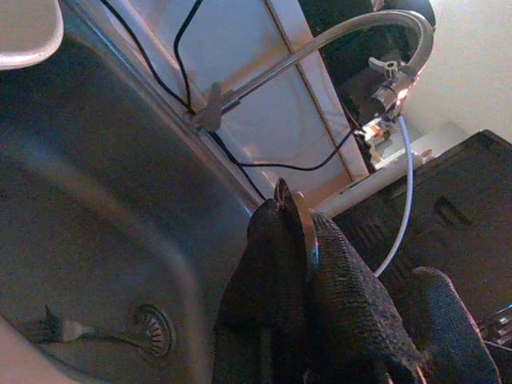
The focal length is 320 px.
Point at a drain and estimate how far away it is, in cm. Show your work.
Position in the image: (150, 319)
Edge pixels: (148, 304), (161, 357)
Span in the image = sqrt((161 - 148)^2 + (357 - 304)^2) = 55 px
Physical span: about 8.1 cm
Distance = focal length * physical span / span in the image = 320 * 8.1 / 55 = 47.1 cm
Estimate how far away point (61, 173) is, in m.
0.441
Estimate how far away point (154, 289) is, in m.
0.541
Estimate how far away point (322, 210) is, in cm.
67.2
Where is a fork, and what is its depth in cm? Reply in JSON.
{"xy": [52, 330], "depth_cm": 35.5}
